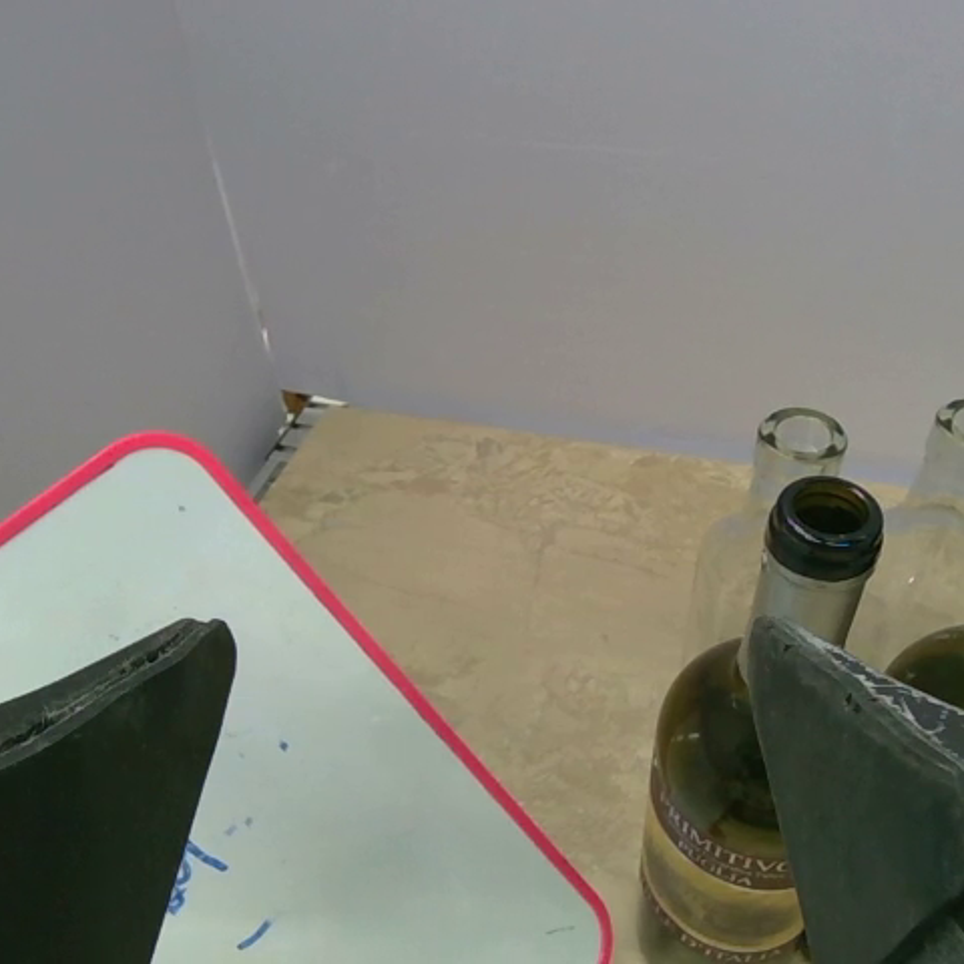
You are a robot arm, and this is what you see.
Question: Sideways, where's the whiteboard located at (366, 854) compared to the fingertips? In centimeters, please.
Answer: left: 5.4 centimeters

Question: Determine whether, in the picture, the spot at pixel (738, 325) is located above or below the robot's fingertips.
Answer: above

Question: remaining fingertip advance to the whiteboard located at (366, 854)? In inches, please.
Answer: 1.4 inches

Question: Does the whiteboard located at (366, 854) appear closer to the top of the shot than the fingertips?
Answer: no

